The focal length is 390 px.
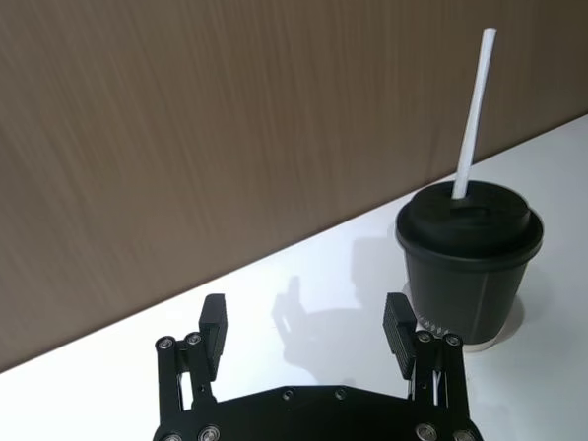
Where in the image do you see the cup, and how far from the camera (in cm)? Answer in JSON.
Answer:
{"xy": [470, 265], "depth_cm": 20.2}

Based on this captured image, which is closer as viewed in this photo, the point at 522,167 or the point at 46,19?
the point at 46,19

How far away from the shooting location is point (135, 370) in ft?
0.904

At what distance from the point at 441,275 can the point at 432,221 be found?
0.097ft

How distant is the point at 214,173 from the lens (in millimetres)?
340

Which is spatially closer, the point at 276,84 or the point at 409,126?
the point at 276,84

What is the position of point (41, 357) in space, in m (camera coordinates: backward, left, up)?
(-0.294, 0.192, -0.105)

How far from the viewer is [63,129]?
0.877 ft

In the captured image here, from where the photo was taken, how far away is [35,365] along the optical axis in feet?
0.941

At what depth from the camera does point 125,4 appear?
0.257m

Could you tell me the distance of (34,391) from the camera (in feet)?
0.871

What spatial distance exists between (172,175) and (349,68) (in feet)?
0.640

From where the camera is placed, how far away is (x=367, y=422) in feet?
0.341

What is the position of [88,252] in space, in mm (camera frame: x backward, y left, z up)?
(-308, 164, -25)

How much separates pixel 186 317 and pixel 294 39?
25.2cm

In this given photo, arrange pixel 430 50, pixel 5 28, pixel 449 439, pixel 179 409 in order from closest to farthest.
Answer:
pixel 449 439, pixel 179 409, pixel 5 28, pixel 430 50

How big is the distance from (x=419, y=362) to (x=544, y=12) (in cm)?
51.8

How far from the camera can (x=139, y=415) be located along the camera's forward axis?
0.796 ft
